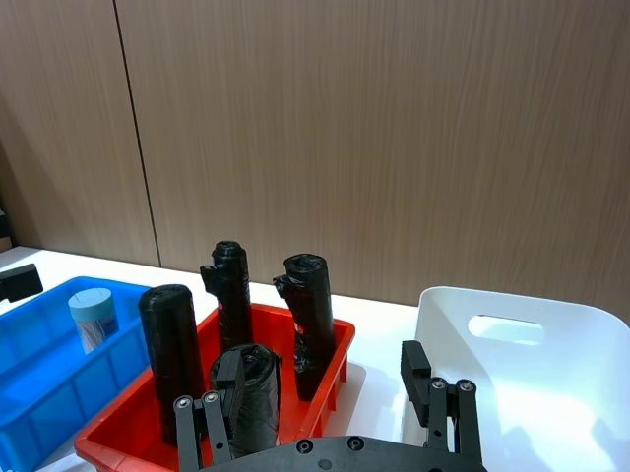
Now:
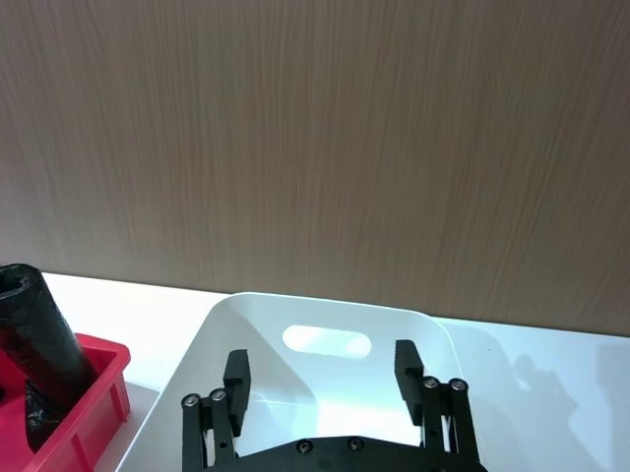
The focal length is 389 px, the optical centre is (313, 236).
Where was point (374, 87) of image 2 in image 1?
[533, 135]
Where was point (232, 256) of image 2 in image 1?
[400, 271]
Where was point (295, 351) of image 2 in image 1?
[477, 337]
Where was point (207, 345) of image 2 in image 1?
[420, 322]
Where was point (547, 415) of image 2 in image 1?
out of view
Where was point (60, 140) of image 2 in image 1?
[279, 181]
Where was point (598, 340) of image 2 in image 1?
out of view
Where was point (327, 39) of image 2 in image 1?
[496, 102]
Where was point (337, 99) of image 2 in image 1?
[501, 146]
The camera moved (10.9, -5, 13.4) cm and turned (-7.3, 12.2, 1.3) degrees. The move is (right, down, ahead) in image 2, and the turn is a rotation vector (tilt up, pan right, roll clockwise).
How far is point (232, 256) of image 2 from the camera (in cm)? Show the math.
Match in image 1: (400, 271)
Lens distortion: small
With the camera's turn undone = (400, 271) rotated by (7.3, -12.2, -1.3) degrees = (316, 220)
Disparity in x = 316 - 232 = 84 px
Pixels from centre = 316 - 313 = 3 px
Depth = (focal length · move right - pixels from centre · move ahead) / disparity = (389 · 10.9 - 3 · 13.4) / 84 = (4240.1 - 40.2) / 84 = 4199.9 / 84 = 50.0 cm
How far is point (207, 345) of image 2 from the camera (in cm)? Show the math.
Match in image 1: (420, 322)
Lens distortion: small
With the camera's turn undone = (420, 322) rotated by (7.3, -12.2, -1.3) degrees = (335, 268)
Disparity in x = 335 - 207 = 128 px
Pixels from centre = 335 - 313 = 22 px
Depth = (focal length · move right - pixels from centre · move ahead) / disparity = (389 · 10.9 - 22 · 13.4) / 128 = (4240.1 - 294.8) / 128 = 3945.3 / 128 = 30.8 cm
